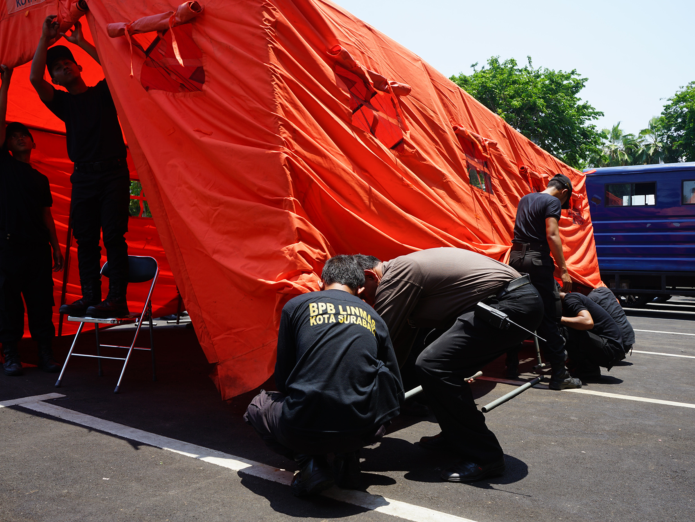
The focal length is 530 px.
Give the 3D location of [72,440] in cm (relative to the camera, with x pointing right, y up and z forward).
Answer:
(-167, -109, 329)

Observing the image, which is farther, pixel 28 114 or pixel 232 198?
pixel 28 114

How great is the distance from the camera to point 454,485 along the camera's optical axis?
280 cm

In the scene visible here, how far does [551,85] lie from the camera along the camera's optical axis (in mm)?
21500

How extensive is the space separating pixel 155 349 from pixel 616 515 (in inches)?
209

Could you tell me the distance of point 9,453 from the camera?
3057mm

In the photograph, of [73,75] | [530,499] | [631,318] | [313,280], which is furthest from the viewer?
[631,318]

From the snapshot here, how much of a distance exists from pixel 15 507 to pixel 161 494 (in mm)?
614

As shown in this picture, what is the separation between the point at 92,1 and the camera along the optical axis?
393 cm

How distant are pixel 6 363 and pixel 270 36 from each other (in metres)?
3.80

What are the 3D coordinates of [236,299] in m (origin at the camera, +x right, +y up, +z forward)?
(-0.69, -0.24, 3.36)

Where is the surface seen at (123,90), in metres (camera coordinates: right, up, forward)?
(-1.57, 1.19, 3.77)

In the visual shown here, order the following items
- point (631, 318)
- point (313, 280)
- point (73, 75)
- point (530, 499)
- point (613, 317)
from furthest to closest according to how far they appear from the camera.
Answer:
point (631, 318) → point (613, 317) → point (73, 75) → point (313, 280) → point (530, 499)

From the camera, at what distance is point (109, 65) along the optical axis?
12.6 feet

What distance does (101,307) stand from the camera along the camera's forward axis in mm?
4218

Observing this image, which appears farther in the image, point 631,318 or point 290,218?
point 631,318

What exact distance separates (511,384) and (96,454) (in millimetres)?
3607

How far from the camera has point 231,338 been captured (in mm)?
3372

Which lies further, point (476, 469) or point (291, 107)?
point (291, 107)

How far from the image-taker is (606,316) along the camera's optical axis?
5328mm

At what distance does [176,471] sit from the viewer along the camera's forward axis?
2.87m

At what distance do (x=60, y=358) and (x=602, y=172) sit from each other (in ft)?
35.2

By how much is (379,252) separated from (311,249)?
71 cm
